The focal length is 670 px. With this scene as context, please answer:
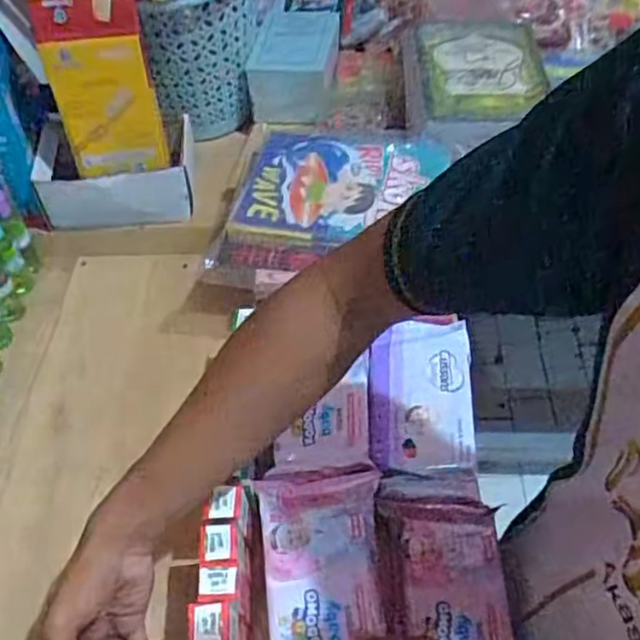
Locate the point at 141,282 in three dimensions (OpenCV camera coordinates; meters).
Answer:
(-0.222, -0.045, 0.823)

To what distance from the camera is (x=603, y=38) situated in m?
0.96

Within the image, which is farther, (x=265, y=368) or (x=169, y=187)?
(x=169, y=187)

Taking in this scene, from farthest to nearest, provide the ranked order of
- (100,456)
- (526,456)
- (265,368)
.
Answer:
1. (526,456)
2. (100,456)
3. (265,368)

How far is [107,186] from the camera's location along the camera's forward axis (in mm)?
801

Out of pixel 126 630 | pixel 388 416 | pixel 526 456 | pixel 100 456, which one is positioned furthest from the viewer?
pixel 526 456

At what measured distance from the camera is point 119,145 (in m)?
0.80

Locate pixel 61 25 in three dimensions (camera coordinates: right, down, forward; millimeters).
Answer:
(-269, -304, 704)

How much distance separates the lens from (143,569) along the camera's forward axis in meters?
0.49

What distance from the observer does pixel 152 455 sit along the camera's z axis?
0.47 metres

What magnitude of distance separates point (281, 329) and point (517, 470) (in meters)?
1.08

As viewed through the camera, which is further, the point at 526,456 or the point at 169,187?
the point at 526,456

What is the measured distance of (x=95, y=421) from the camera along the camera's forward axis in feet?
2.31

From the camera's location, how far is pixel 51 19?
0.70 meters

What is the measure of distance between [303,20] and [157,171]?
0.36 m

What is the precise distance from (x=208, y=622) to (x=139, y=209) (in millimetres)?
526

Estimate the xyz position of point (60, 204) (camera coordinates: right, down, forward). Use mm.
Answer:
(-319, -140, 819)

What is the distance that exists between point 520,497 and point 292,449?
0.89 metres

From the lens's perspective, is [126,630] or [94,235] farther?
[94,235]

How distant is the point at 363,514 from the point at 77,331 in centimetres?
41.5

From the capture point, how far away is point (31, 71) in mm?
826

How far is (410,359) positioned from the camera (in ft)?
2.15

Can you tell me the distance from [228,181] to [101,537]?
539 millimetres
